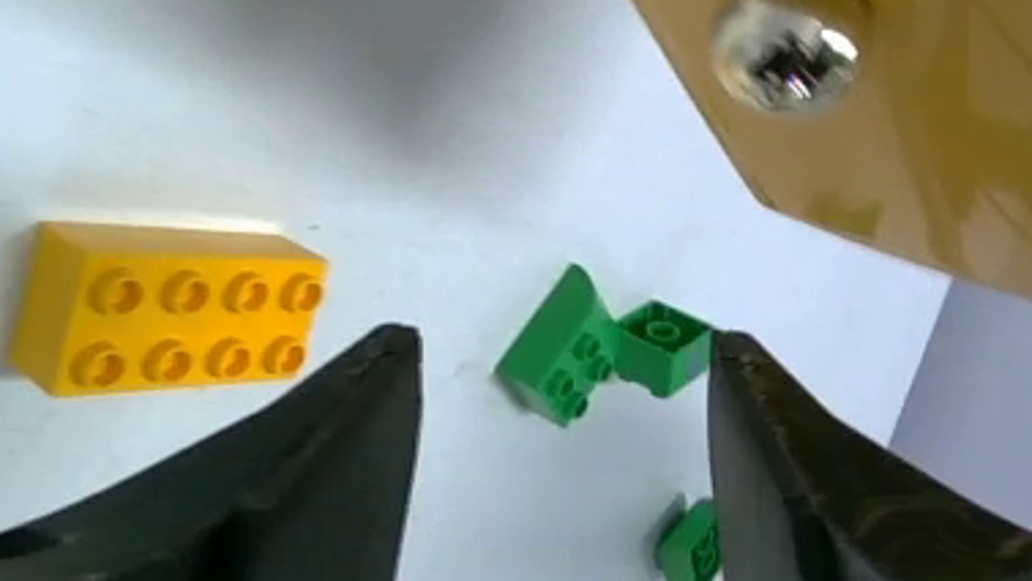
Prompt: Would denying that the small green brick at x=555, y=364 is to the right of the yellow-orange brick at x=132, y=309 be a mistake? Answer in JSON.
Response: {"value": "yes"}

Prompt: Which object has less sideways clearance from the picture's right border, the yellow-orange brick at x=132, y=309 or the small green brick at x=555, y=364? Answer in JSON.
Response: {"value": "the small green brick"}

Prompt: If a sonar at the camera pinged, whose echo would come back last, the small green brick at x=555, y=364 or the yellow-orange brick at x=132, y=309? Answer in JSON.
Response: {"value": "the small green brick"}

Prompt: Which of the yellow-orange brick at x=132, y=309 or the small green brick at x=555, y=364 would a ball rolled straight from the camera at constant speed take longer to hit, if aimed at each in turn? Answer in JSON.
Response: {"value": "the small green brick"}

